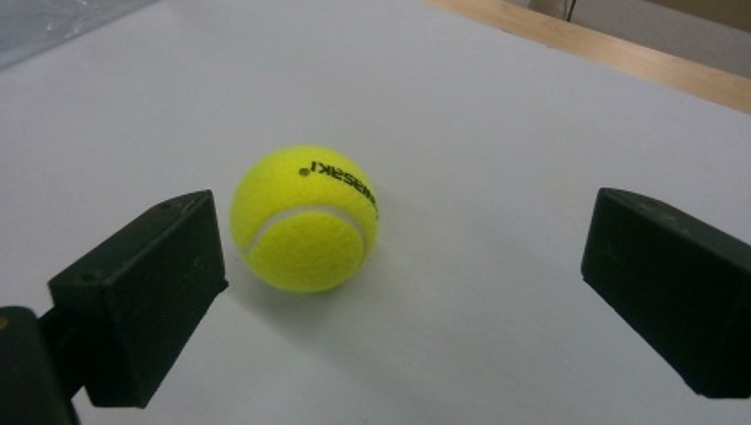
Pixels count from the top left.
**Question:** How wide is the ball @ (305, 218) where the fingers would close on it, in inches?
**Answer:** 2.4 inches

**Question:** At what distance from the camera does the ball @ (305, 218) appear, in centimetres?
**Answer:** 14.8 centimetres

